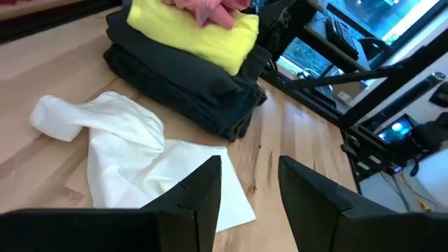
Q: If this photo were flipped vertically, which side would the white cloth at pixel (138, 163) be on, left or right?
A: Left.
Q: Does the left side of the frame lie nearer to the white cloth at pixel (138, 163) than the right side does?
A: Yes.
